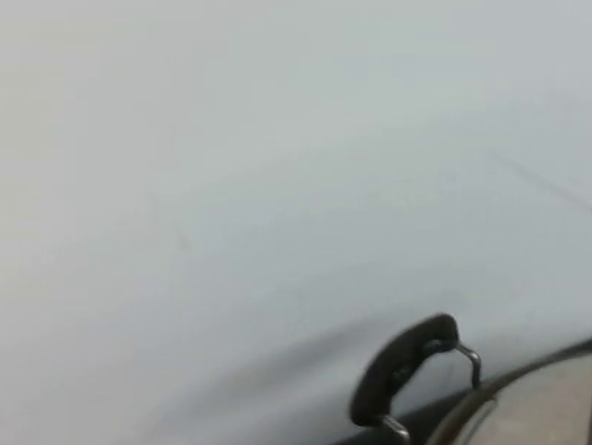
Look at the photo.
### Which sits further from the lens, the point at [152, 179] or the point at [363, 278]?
The point at [363, 278] is farther.

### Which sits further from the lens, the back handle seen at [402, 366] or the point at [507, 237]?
The point at [507, 237], I'd say.

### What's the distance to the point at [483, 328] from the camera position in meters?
Roughly 0.624 m.

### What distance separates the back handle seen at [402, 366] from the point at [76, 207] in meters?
Somewhere around 0.196 m.

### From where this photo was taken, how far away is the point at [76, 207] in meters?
About 0.455 m from the camera.

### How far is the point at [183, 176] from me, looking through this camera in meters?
0.465 m from the camera.

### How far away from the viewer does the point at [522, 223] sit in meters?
Somewhere near 0.574 m.

